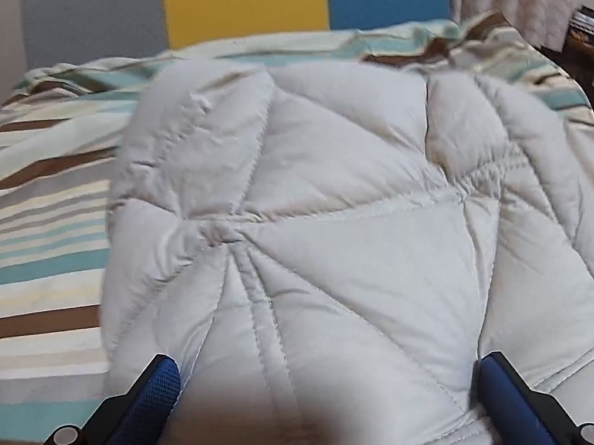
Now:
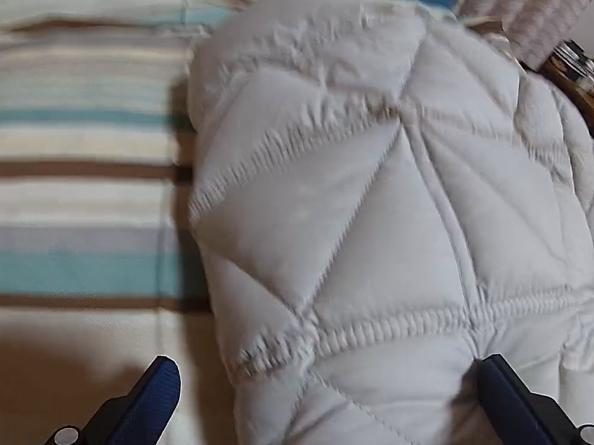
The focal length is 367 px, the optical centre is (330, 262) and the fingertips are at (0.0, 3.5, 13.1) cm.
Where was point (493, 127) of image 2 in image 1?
[379, 183]
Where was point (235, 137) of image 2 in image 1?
[111, 290]
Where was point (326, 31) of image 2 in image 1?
[171, 139]
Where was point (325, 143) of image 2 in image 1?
[177, 285]
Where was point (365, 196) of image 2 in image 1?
[197, 361]
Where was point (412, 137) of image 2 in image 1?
[241, 263]
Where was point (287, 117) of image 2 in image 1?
[138, 269]
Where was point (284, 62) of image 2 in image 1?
[142, 194]
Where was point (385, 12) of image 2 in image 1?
[227, 84]
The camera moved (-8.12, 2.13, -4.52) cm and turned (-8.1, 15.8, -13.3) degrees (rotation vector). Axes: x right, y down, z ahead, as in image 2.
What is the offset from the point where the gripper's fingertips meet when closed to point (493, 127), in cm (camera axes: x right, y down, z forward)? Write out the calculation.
Same point in image 1: (379, 183)
Lens distortion: too large to triangulate
Depth by eye ≈ 14.1 cm
Right of the camera ≈ 7.1 cm
Down from the camera ≈ -5.9 cm
From the fingertips = (right, down, depth) - fingertips = (7.1, -5.9, 14.1) - (0.0, 3.5, 13.1) = (7.1, -9.4, 1.0) cm
Is that point where the fingertips would close? no
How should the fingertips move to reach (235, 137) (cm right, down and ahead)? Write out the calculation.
Same point in image 1: (111, 290)
Lens distortion: too large to triangulate
Depth by eye ≈ 15.0 cm
Right of the camera ≈ -4.2 cm
Down from the camera ≈ -5.5 cm
From the fingertips = (right, down, depth) - fingertips = (-4.2, -5.5, 15.0) - (0.0, 3.5, 13.1) = (-4.2, -9.0, 1.9) cm
Is that point where the fingertips would close? no
